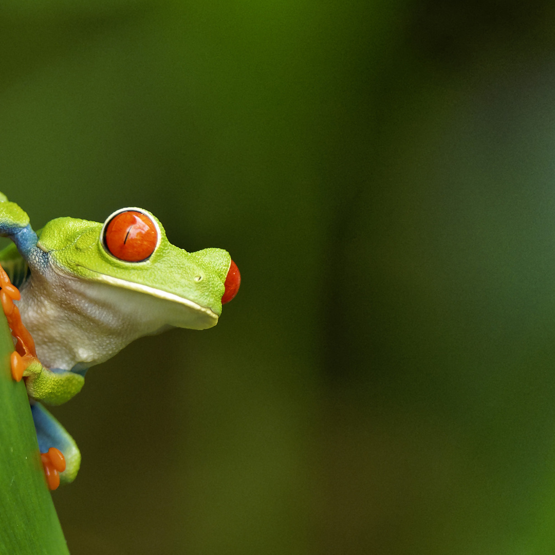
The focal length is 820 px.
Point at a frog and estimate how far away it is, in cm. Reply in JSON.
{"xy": [99, 301], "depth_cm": 9.6}
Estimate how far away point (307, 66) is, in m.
0.119
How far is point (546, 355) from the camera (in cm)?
12.1
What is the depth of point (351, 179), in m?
0.139
